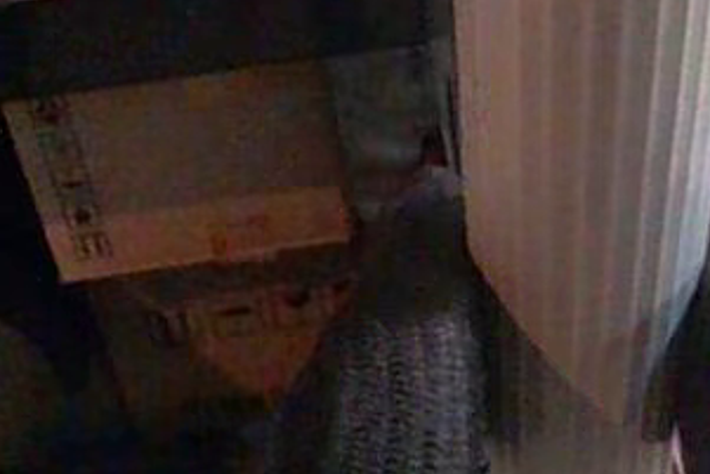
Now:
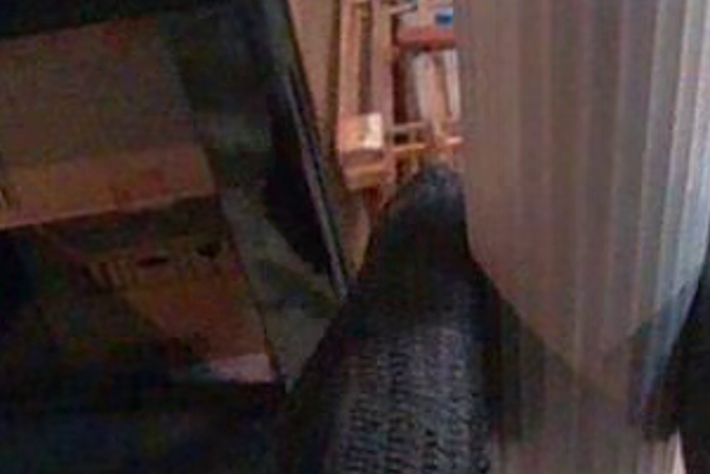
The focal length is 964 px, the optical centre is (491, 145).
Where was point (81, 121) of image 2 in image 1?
[191, 165]
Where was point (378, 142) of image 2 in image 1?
hidden
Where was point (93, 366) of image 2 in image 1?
[161, 423]
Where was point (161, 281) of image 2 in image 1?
[243, 333]
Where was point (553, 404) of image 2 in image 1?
on the gripper
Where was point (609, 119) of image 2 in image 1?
moved
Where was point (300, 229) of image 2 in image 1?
hidden
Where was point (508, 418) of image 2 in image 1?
on the gripper
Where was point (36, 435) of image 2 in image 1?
out of view
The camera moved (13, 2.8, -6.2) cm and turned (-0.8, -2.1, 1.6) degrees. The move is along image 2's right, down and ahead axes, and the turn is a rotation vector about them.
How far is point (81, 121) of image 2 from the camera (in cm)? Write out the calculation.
In image 1: (191, 165)
Lens distortion: small
Corrected for the turn = (191, 165) rotated by (0.8, 2.1, -1.6) degrees = (230, 159)
Disparity in x = 230 - 81 = 149 px
Pixels from centre = 230 - 491 = -261 px
Depth = (focal length * move right - pixels from centre * move ahead) / disparity = (964 * 13 - (-261) * (-6.2)) / 149 = (12532 - 1618.2) / 149 = 10913.8 / 149 = 73.2 cm
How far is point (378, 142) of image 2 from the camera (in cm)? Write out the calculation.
In image 1: hidden, so can't triangulate
Estimated depth: about 74.5 cm
